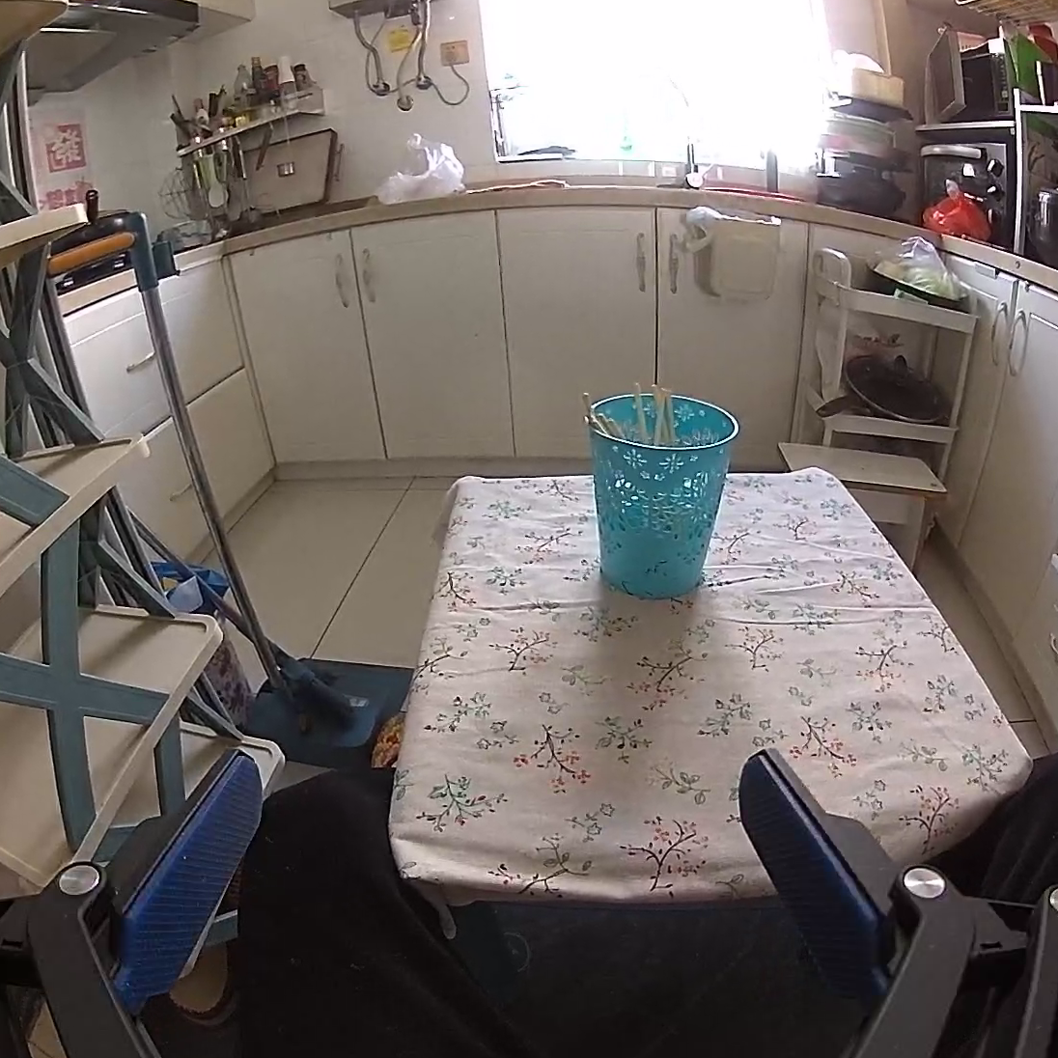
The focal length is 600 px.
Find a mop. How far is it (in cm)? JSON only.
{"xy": [211, 500], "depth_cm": 63.5}
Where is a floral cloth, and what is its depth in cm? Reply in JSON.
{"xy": [696, 712], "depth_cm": 43.5}
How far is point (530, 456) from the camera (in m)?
1.599
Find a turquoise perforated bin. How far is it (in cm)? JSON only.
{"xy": [660, 496], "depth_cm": 47.5}
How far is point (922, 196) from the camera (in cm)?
116.0
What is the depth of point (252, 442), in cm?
161.7
